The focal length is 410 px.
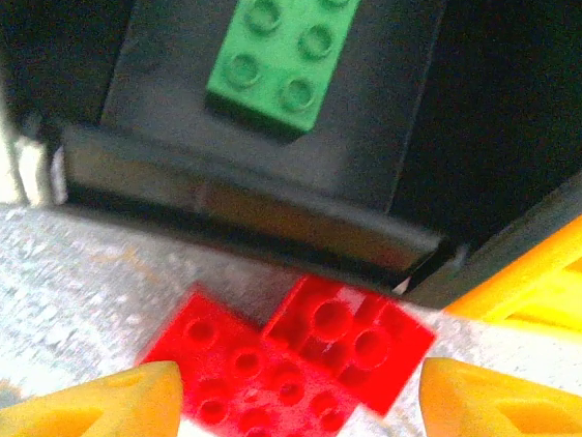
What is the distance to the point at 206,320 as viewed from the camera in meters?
0.115

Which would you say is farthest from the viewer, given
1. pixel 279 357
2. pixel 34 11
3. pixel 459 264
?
pixel 279 357

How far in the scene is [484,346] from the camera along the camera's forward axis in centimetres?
16.0

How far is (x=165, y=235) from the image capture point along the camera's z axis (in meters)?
0.103

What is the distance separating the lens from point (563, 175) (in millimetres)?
77

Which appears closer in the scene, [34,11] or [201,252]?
[34,11]

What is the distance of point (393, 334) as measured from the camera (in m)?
0.127

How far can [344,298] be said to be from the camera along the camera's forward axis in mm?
127

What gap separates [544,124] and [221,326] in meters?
0.095

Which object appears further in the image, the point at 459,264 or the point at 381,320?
the point at 381,320

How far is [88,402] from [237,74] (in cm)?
8.5

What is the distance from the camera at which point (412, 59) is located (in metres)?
0.144

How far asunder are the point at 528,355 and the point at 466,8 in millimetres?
135

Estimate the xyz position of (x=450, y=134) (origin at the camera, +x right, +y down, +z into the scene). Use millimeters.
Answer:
(45, -24, 116)

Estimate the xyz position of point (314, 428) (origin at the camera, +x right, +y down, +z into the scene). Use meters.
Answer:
(0.007, 0.066, 0.125)

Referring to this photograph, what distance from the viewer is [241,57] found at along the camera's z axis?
0.111 m

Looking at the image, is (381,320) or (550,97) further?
(381,320)

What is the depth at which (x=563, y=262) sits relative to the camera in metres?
0.092

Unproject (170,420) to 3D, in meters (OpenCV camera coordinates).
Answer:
(-0.026, 0.044, 0.086)

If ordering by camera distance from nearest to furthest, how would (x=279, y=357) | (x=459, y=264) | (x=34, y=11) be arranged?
1. (x=34, y=11)
2. (x=459, y=264)
3. (x=279, y=357)

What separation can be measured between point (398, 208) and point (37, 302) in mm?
118

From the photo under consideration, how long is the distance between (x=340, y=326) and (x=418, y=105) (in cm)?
8.1
